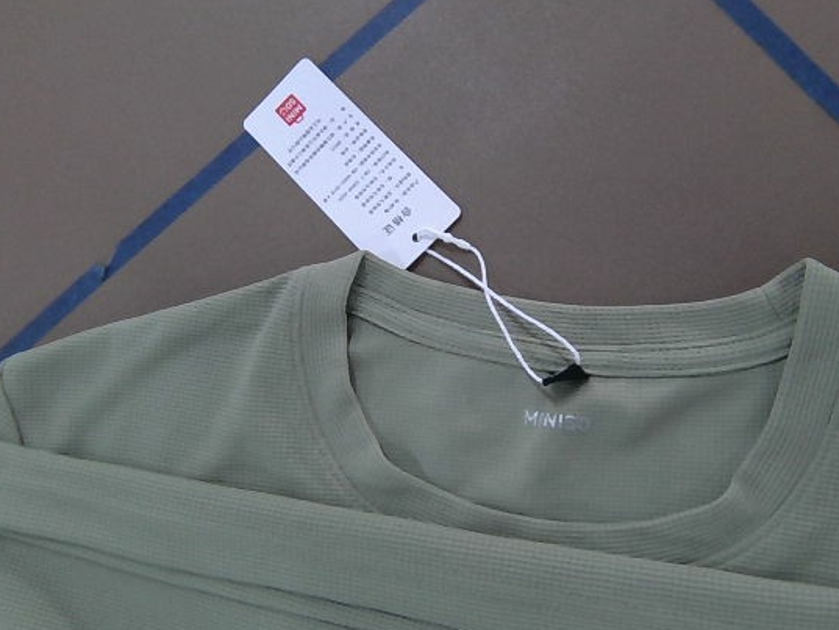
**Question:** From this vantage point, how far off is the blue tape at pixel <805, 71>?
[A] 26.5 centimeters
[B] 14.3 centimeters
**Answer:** A

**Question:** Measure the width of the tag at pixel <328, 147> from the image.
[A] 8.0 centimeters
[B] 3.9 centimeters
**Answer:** B

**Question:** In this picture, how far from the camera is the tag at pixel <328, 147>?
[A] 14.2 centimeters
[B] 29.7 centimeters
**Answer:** B

